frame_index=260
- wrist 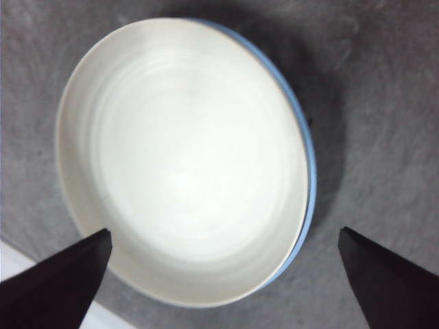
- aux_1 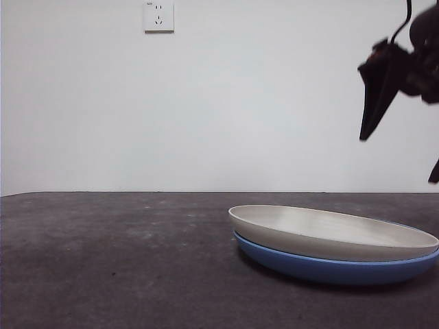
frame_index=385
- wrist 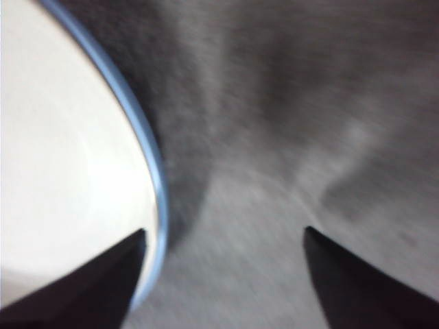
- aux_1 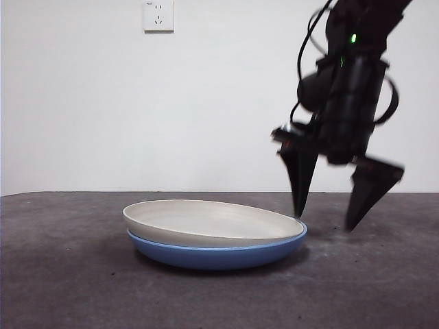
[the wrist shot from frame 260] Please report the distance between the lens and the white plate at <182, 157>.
0.250 m
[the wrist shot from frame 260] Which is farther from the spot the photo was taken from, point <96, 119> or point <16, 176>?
point <16, 176>
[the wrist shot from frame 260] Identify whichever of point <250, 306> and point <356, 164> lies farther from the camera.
point <250, 306>
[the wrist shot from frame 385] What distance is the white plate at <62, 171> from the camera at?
0.152 m
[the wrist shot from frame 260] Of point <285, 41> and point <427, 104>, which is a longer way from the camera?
point <285, 41>
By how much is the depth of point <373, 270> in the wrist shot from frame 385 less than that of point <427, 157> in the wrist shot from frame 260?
0.084 m
